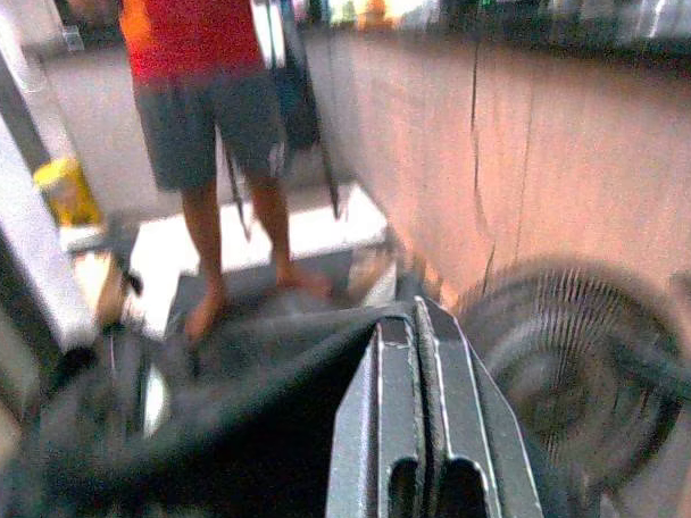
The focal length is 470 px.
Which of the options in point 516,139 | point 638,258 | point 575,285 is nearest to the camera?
point 575,285

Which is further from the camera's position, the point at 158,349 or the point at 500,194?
the point at 500,194

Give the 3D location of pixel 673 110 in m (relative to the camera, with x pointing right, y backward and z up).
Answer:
(0.396, -0.555, 0.179)

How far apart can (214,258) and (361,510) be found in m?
1.346

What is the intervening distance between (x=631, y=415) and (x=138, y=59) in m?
1.165

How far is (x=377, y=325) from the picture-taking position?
92 millimetres

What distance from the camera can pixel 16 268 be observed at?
2.773ft

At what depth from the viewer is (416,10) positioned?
1122 millimetres

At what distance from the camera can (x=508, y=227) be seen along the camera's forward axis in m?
0.966

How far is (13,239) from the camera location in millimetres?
853

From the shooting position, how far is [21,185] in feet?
2.979

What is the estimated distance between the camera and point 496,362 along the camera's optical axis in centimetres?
52.9

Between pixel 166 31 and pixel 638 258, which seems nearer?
pixel 638 258

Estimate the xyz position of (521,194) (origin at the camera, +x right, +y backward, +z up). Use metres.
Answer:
(0.340, -0.898, 0.124)

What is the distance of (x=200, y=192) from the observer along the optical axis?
1.243 meters

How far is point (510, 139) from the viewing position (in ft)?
2.938

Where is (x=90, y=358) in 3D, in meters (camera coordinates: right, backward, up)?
(-0.153, -0.281, -0.060)

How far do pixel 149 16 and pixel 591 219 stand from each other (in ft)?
3.227

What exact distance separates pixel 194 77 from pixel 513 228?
798 millimetres

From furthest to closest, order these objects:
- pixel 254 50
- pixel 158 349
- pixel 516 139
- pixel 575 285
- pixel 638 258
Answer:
pixel 254 50 > pixel 516 139 > pixel 638 258 > pixel 575 285 > pixel 158 349

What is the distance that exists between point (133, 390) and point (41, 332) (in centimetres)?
79.9

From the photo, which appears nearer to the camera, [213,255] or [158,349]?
[158,349]

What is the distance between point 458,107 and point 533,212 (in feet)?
1.101
